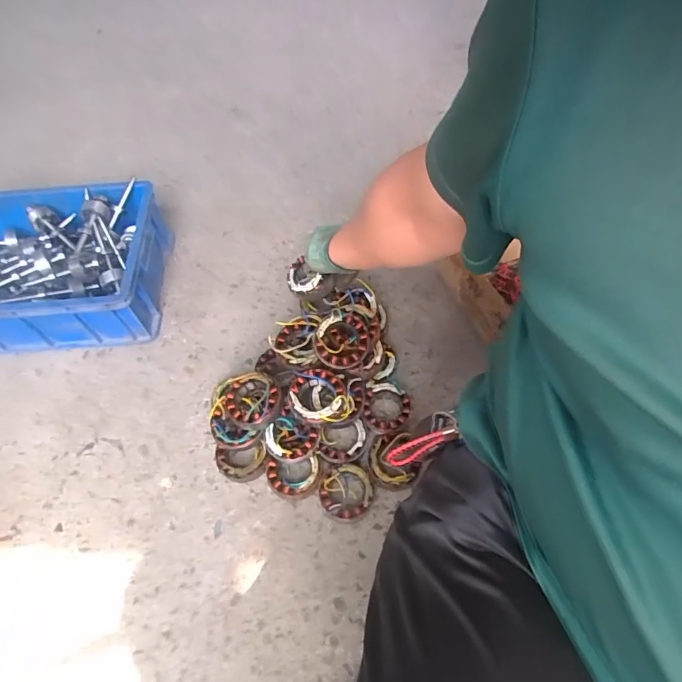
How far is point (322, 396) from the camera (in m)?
0.70
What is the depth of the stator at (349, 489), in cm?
72.1
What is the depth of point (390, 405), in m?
0.78
